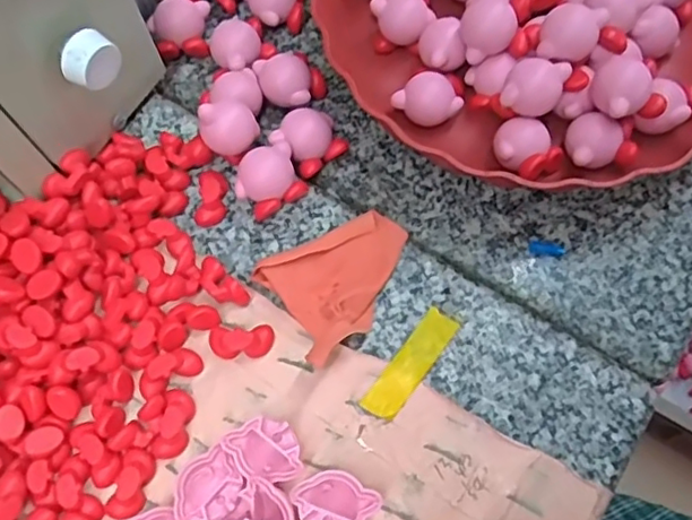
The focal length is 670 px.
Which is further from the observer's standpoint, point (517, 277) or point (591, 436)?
point (517, 277)

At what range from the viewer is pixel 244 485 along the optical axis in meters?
0.297

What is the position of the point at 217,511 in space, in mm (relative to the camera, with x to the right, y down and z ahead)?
(-56, 109, 291)

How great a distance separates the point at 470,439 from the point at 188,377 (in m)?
0.139

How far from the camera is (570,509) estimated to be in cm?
30.7

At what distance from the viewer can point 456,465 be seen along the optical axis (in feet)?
1.020

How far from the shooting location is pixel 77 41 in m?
0.302

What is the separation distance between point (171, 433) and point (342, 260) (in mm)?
117

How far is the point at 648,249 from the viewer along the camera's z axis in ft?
1.176

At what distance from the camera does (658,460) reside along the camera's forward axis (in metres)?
1.043

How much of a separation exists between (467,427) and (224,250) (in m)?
0.154

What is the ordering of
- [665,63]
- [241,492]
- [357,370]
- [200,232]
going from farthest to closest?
[665,63], [200,232], [357,370], [241,492]

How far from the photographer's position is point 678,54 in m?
0.395

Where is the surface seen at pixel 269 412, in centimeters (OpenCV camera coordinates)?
(-3.6, 7.2, 32.0)

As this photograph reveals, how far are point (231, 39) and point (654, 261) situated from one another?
0.265 meters

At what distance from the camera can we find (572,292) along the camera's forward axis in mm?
352

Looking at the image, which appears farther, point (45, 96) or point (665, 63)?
point (665, 63)

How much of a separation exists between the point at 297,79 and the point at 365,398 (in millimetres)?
182

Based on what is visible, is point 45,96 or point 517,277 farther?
point 517,277

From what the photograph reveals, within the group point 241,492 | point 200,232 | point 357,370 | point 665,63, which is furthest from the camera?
point 665,63

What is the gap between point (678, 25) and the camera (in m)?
0.401

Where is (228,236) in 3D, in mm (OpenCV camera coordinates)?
(-63, -12, 362)

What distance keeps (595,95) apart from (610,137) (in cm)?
2.4
